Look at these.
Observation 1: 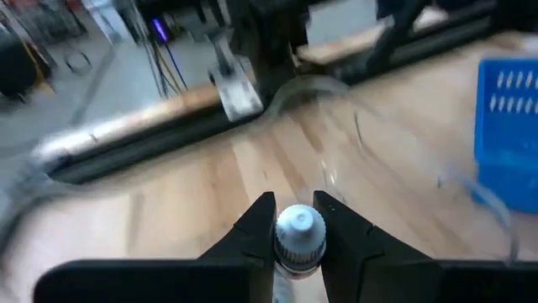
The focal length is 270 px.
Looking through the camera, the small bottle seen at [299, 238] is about 7.2 cm away.
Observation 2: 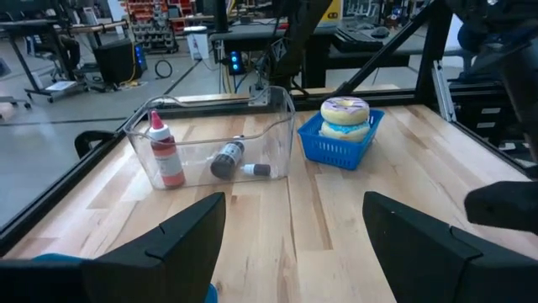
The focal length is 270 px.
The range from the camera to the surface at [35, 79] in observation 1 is 332.1 cm.
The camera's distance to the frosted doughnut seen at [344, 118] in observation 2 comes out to 44.3 cm.
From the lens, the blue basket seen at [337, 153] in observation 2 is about 44.4 cm away.
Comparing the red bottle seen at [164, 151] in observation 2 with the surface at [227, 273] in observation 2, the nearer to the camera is the surface at [227, 273] in observation 2.
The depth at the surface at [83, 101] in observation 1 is 290.5 cm.
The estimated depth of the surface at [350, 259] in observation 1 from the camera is 6.6 cm.
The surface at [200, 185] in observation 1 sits 31.1 cm from the camera.
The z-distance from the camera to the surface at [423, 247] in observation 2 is 7.1 cm.
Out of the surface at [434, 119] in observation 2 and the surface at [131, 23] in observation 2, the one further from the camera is the surface at [131, 23] in observation 2.
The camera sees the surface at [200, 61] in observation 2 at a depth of 474.8 cm.
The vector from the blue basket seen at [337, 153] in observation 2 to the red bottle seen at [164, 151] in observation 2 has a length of 26.9 cm.
